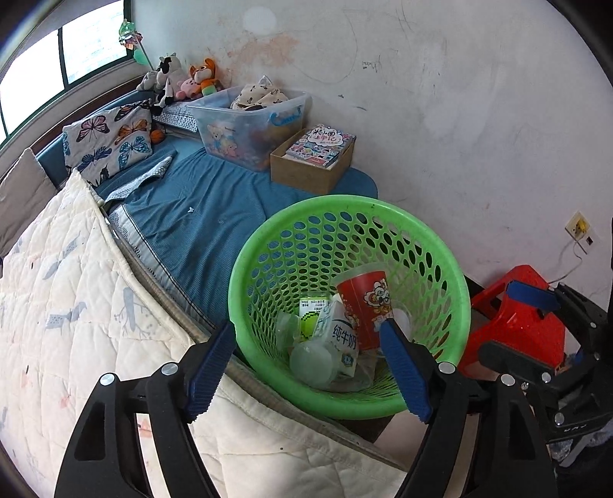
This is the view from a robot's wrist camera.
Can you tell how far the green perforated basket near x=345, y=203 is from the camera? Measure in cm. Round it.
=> Estimated at 31 centimetres.
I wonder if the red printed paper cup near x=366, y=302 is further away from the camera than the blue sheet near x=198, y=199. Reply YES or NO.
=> NO
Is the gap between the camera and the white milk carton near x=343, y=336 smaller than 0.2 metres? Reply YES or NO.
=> NO
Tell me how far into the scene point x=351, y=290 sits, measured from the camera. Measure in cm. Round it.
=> Estimated at 32 centimetres.
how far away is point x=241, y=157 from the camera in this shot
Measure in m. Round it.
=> Point x=241, y=157 sits about 0.80 metres away.
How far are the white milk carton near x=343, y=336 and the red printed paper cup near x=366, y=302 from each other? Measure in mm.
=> About 61 millimetres, straight-line.
